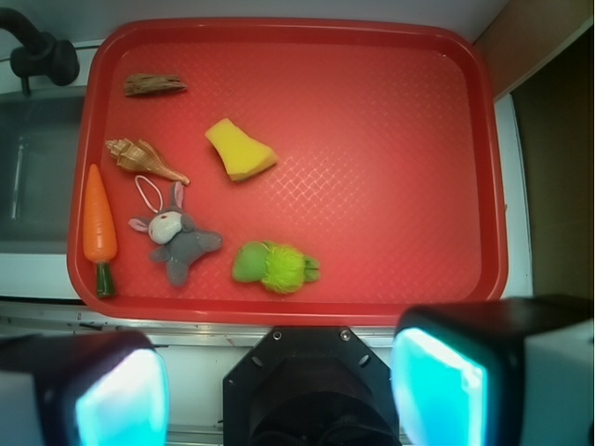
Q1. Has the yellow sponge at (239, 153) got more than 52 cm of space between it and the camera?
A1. No.

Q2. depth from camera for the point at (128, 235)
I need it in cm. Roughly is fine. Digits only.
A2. 29

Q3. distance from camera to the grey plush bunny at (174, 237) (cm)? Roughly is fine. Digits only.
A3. 27

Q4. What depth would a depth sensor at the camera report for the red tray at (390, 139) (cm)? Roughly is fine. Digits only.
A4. 30

